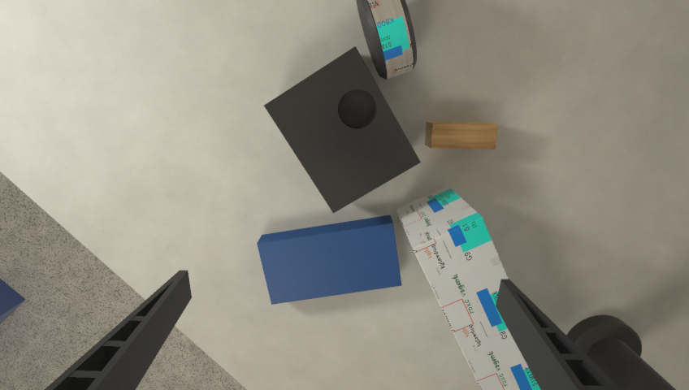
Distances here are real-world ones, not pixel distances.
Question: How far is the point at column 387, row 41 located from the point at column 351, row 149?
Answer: 101 mm

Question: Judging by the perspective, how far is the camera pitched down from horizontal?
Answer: 75°

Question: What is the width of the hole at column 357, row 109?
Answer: 36 mm

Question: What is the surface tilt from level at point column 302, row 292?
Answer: 0°

